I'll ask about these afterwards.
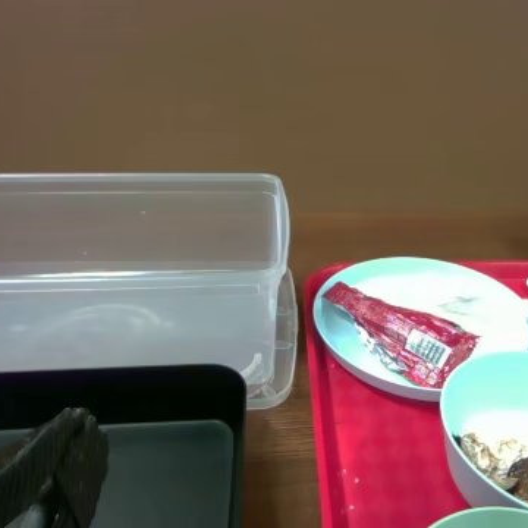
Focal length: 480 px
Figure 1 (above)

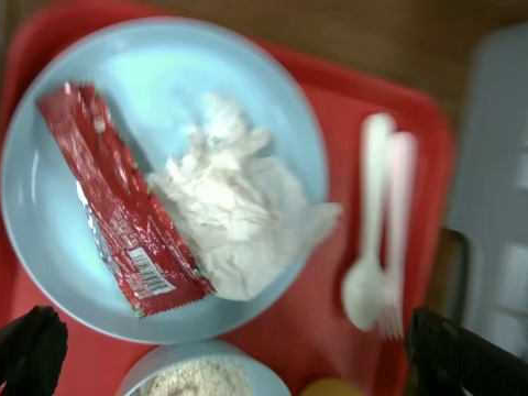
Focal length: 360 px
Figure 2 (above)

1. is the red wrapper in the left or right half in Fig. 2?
Left
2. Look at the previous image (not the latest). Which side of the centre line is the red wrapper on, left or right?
Right
